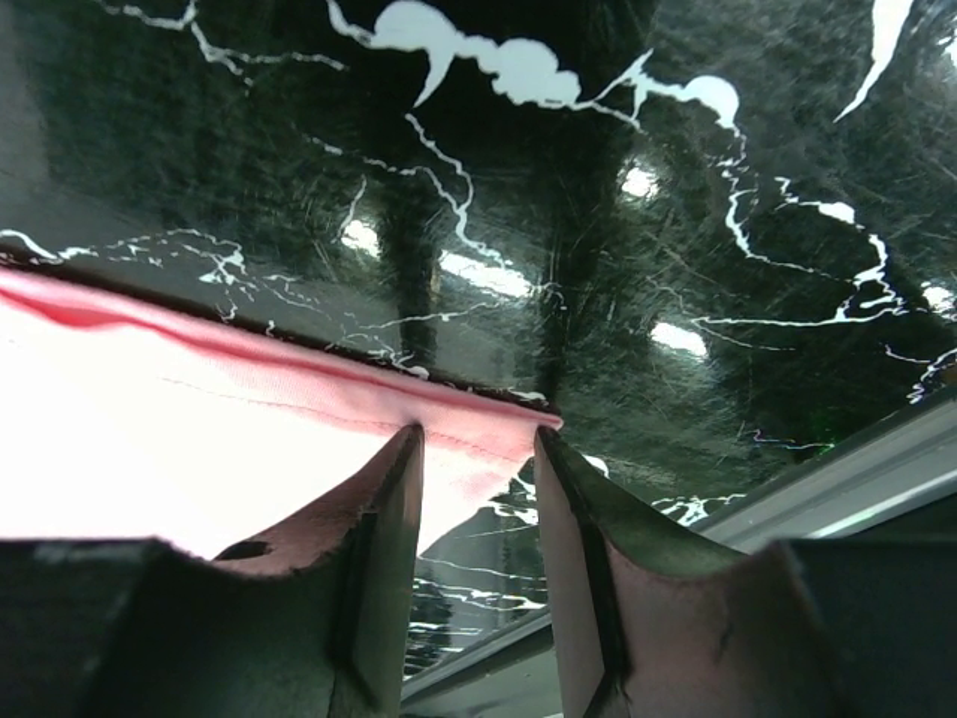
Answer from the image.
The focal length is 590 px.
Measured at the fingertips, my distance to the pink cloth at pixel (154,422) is 8 cm.
